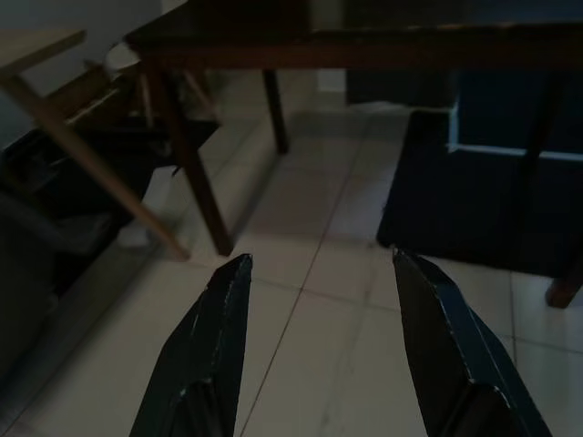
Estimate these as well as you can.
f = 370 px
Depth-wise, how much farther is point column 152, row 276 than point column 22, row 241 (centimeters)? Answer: Point column 152, row 276 is farther by 17.8 centimetres.
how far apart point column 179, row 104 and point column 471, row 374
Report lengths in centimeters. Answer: I get 86.6 centimetres.
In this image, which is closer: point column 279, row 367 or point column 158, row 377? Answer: Point column 158, row 377.
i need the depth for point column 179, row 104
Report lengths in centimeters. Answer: Point column 179, row 104 sits about 83.3 centimetres away.
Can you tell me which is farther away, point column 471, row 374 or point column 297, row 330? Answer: I'd go with point column 297, row 330.
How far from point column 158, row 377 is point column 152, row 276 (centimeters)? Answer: Estimated: 107.3 centimetres.
